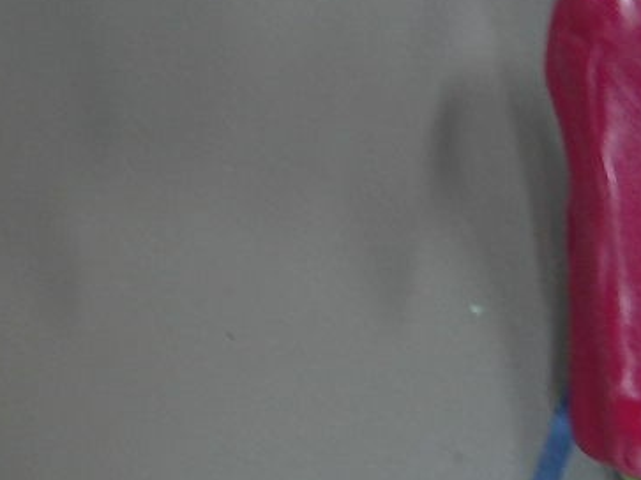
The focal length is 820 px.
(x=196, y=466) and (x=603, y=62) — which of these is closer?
(x=603, y=62)

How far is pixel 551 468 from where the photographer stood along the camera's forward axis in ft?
0.81

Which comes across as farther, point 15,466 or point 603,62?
point 15,466

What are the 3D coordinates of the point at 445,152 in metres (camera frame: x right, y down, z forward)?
(0.036, -0.025, 0.237)

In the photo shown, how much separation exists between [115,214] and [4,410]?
0.226ft

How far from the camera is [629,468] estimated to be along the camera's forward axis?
0.22 m

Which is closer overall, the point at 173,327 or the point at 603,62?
the point at 603,62

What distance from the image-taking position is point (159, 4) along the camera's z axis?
0.764 feet

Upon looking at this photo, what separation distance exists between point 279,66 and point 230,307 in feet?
0.24

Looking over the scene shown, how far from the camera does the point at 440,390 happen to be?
245 mm

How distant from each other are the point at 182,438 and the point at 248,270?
0.181 feet

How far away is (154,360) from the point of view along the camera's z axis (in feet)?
0.80

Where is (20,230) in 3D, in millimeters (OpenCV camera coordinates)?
(-88, -3, 240)

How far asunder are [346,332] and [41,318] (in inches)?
3.57

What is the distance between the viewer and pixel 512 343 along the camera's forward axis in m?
0.24

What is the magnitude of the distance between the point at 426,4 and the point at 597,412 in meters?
0.12

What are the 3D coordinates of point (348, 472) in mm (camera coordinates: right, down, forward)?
(9, 70, 249)

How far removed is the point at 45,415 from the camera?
0.811 feet

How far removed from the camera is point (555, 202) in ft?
0.78

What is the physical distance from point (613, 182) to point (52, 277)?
0.16 metres

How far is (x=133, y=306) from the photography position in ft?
0.80
